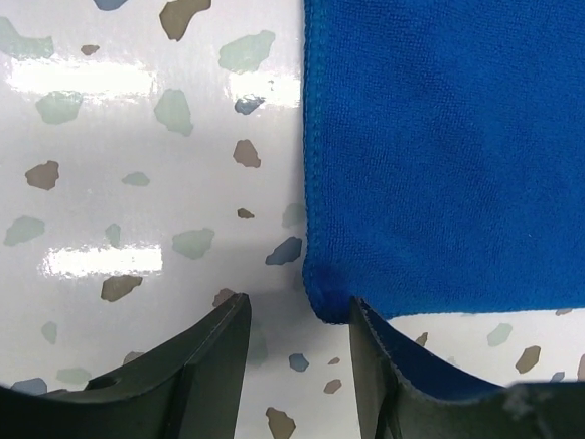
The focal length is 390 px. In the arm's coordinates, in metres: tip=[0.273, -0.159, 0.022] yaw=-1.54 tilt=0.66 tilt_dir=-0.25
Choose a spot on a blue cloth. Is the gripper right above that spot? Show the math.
Blue cloth: pixel (470, 117)
Spot straight below the gripper: (293, 293)
Offset right in the picture ~ 0.069 m
Offset up in the picture ~ 0.070 m
Picture right, in the arm's axes = (cos(yaw), sin(yaw)) = (cos(-1.54), sin(-1.54)) = (0.031, -1.000)
Picture up, in the arm's axes = (-sin(yaw), cos(yaw)) = (1.000, 0.031)
Move = offset right * picture right + offset up * picture up = 0.069 * (0.031, -1.000) + 0.070 * (1.000, 0.031) = (0.072, -0.067) m
New position = tip + move = (0.273, -0.159) + (0.072, -0.067) = (0.345, -0.226) m
Length of the move = sqrt(0.072**2 + (-0.067)**2) = 0.098 m
Lined up (within 0.02 m)? 0.098 >= 0.02, so no
